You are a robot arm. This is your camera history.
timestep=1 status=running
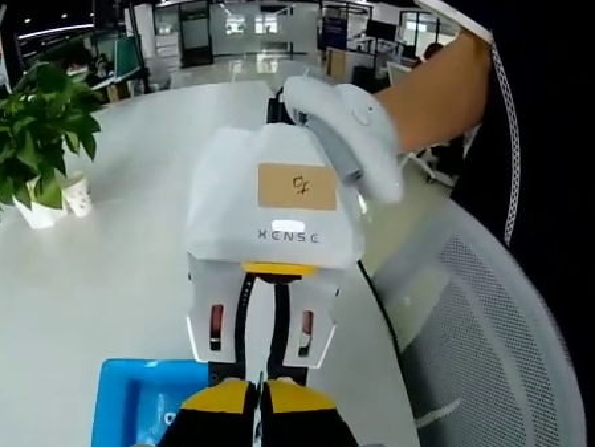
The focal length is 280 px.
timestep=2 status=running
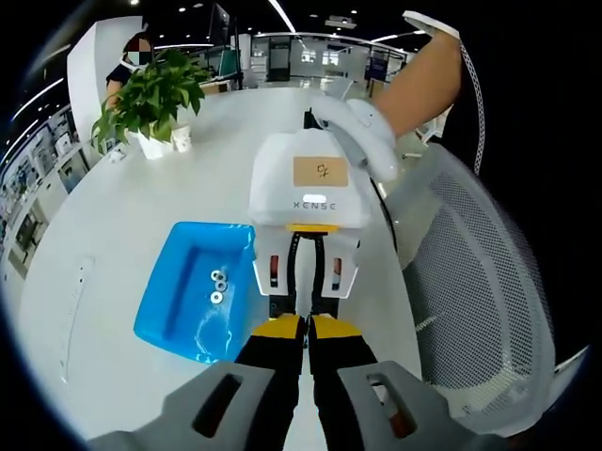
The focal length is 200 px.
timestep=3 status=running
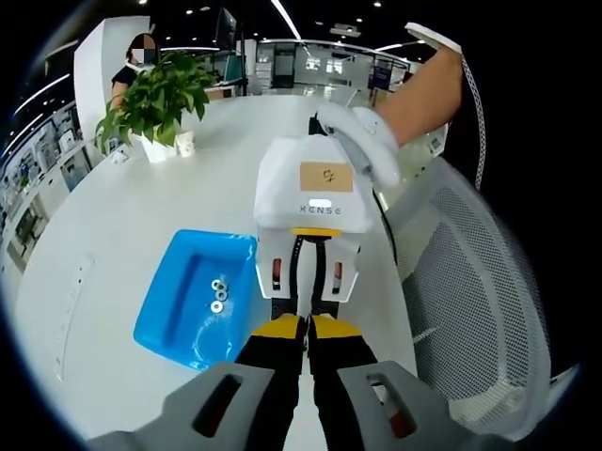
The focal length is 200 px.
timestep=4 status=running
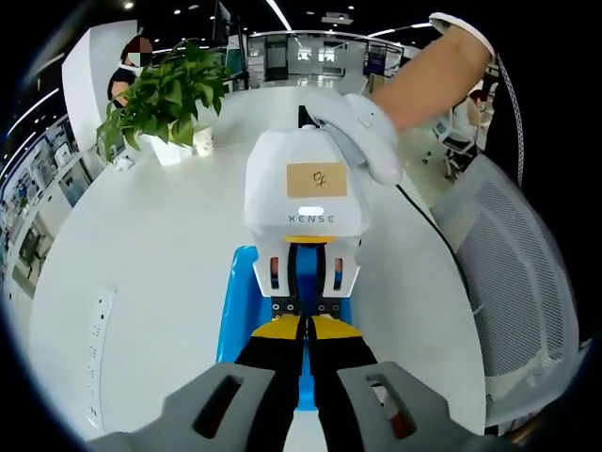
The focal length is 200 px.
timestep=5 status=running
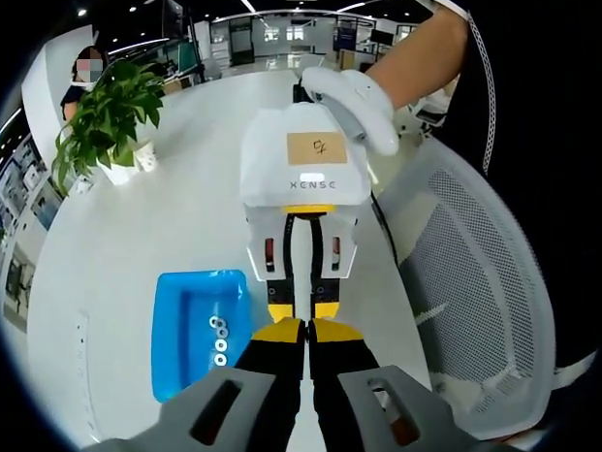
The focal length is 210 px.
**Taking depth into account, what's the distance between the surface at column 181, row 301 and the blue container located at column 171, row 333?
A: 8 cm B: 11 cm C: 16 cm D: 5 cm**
D

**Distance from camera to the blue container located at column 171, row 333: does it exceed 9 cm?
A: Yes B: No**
A

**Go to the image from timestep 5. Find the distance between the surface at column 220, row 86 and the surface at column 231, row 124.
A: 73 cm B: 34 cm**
A

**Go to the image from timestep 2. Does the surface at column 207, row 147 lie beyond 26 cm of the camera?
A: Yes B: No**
A

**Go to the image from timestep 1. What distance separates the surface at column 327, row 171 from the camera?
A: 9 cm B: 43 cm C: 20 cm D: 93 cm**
A

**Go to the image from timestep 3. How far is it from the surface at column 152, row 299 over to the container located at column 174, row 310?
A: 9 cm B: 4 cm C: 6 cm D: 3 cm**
B

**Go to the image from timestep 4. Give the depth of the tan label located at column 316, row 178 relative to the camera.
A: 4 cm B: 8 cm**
B

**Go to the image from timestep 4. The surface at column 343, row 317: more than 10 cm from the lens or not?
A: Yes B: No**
A

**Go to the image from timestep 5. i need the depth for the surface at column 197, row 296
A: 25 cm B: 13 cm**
A

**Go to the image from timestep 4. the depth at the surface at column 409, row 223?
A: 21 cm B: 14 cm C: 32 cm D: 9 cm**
C

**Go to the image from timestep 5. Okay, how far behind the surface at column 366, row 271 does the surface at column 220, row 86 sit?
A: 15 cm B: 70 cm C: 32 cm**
B

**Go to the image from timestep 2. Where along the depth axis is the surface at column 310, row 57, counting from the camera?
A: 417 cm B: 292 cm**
A

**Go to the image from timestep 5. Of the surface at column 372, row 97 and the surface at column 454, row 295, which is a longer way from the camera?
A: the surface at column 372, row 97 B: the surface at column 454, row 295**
B

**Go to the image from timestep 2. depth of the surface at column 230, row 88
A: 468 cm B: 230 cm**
B

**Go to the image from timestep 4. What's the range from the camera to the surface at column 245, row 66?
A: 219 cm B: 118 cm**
B

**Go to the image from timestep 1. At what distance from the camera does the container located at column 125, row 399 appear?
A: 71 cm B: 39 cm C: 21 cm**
C

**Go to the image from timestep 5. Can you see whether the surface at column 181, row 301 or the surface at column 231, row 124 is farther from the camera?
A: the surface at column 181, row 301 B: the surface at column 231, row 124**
B

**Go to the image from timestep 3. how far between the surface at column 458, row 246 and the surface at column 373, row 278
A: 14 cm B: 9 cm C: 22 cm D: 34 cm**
A

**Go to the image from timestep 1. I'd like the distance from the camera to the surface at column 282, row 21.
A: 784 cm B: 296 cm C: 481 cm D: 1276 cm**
C

